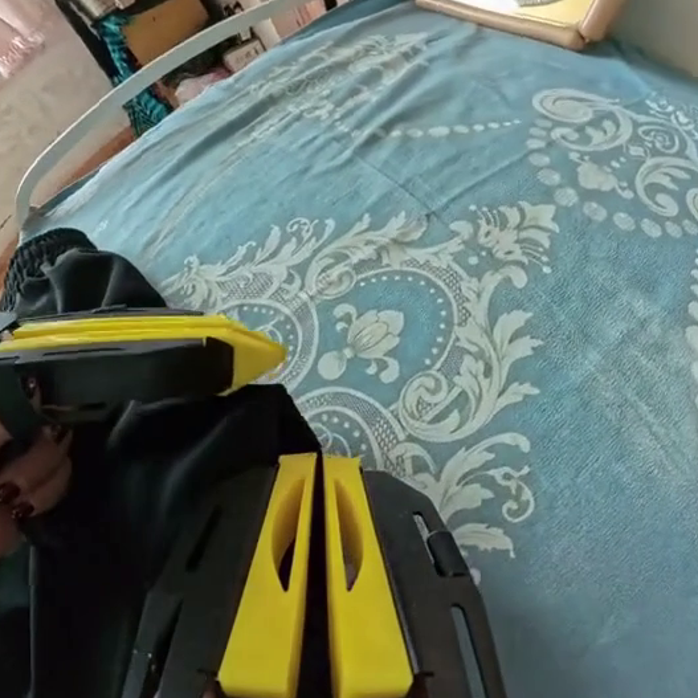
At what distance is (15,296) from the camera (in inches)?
13.65

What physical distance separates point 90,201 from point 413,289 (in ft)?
2.007

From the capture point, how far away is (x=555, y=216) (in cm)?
28.2

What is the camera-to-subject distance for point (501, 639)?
0.149 metres

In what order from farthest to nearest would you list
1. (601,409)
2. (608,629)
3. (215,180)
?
(215,180)
(601,409)
(608,629)

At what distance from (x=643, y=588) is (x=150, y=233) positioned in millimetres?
568

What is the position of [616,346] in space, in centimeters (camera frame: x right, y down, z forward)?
(17.7, -1.4, 21.8)

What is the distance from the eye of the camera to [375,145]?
0.381 meters

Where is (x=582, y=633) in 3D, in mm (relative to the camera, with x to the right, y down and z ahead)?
(135, 141, 139)

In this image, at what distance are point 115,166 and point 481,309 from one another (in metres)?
0.705

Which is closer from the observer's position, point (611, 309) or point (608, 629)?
point (608, 629)

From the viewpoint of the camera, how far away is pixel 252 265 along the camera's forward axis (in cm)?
33.5

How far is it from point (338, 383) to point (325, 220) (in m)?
0.164

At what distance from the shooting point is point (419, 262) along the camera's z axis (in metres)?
0.287

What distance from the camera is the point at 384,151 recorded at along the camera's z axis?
37.1cm

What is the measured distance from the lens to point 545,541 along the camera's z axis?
172mm

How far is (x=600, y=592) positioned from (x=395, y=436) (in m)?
0.154

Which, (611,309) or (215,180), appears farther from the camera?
(215,180)

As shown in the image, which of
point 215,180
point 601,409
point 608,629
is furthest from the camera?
point 215,180

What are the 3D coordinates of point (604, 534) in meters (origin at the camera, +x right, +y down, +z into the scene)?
(0.148, 0.091, 0.164)

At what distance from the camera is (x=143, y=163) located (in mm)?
552

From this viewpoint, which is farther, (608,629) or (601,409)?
(601,409)

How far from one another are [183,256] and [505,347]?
32.2 centimetres
